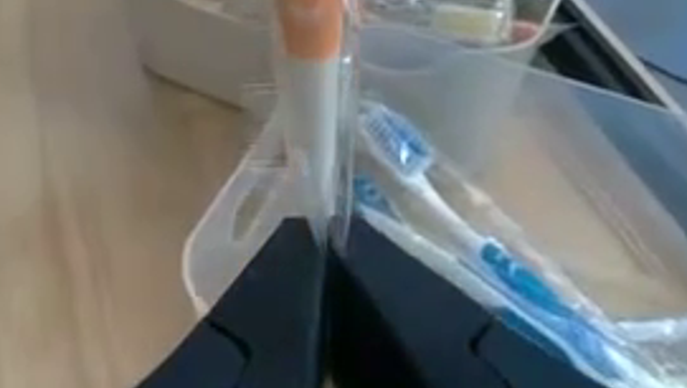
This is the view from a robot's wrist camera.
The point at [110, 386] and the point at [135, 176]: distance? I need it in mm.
~97 mm
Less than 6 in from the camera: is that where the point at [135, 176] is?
nope
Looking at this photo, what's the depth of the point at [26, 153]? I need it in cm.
The camera is 35.3 cm from the point at [26, 153].
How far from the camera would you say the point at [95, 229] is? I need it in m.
Around 0.331 m.
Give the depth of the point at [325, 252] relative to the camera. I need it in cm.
Roughly 9.4 cm from the viewpoint.
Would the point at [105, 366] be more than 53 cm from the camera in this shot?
nope
